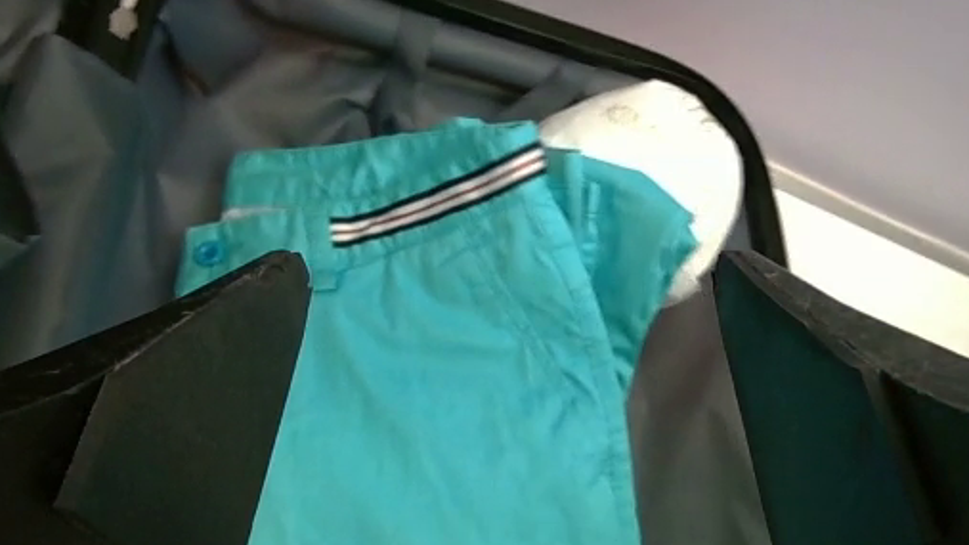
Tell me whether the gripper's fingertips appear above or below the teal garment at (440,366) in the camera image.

Above.

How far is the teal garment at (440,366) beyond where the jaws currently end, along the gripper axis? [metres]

0.095 m.

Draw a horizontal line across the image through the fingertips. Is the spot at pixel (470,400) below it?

Yes.

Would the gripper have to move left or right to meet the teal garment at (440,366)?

Left.

